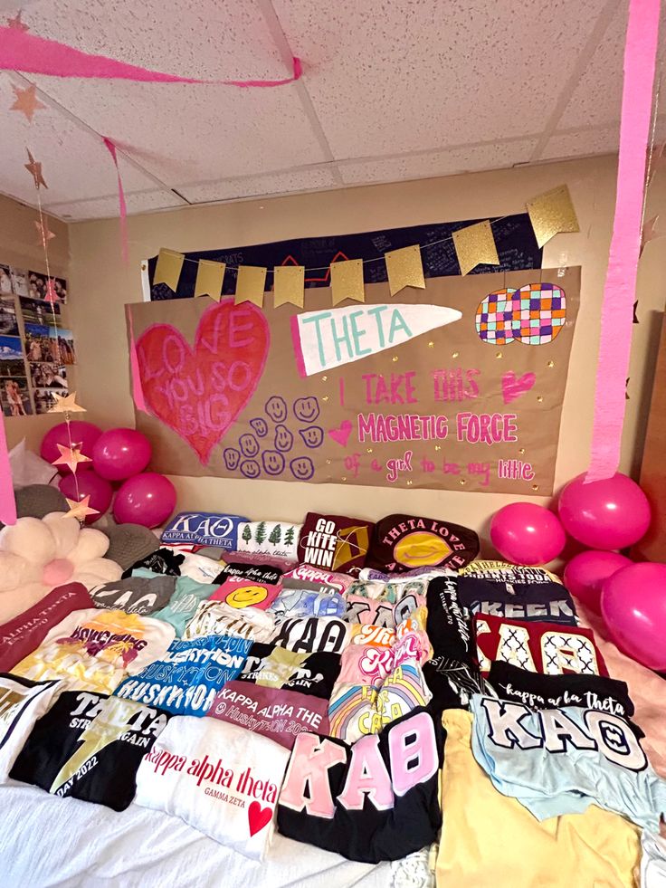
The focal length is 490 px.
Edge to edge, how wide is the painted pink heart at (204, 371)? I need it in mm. Maybe 555 millimeters.
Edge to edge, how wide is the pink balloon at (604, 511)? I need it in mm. Maybe 264 millimeters.
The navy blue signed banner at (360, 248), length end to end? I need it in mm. 1278 millimeters, roughly.
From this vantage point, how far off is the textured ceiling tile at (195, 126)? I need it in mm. Close to 1248 millimeters.
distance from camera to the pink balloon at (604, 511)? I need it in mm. It's roughly 1379 millimeters from the lens.
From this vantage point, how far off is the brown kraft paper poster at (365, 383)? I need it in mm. Depth: 1675 millimeters.
